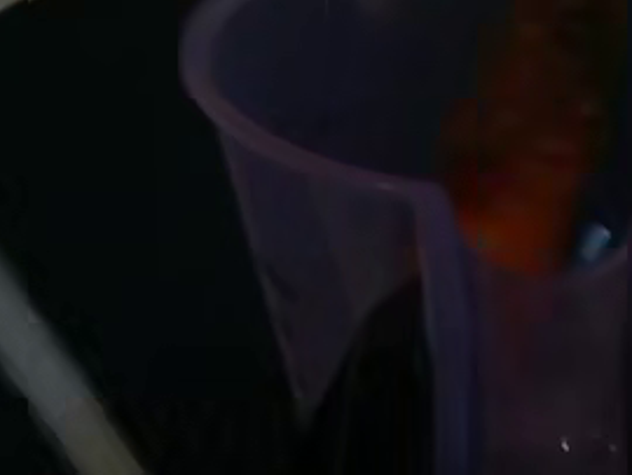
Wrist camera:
Pick the farther one: the spot at (450, 398) or the spot at (45, 427).
The spot at (45, 427)
How far away from the viewer does the spot at (483, 448) sit, in centimetres?
9.1 cm
Tell me the distance from the viewpoint to the spot at (368, 403). (Unit: centimetres)
8.2 cm
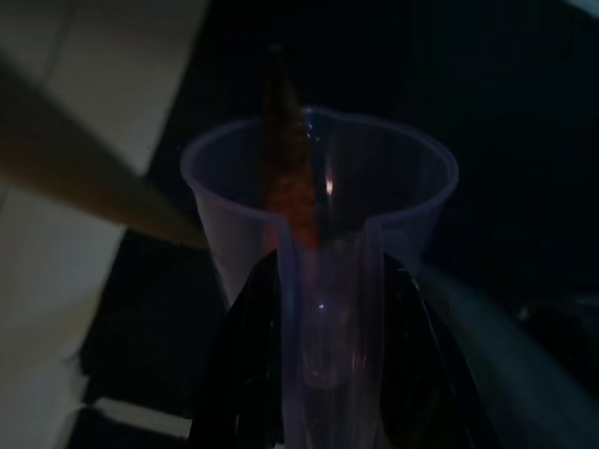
Pick the farther one: the spot at (286, 243) or the spot at (378, 412).
The spot at (286, 243)
How far away from the viewer does the spot at (358, 282) sit, in centimetres?
9.3 cm
Tell me the distance from the viewpoint to the spot at (284, 290). (Unit: centimetres)
8.5 cm
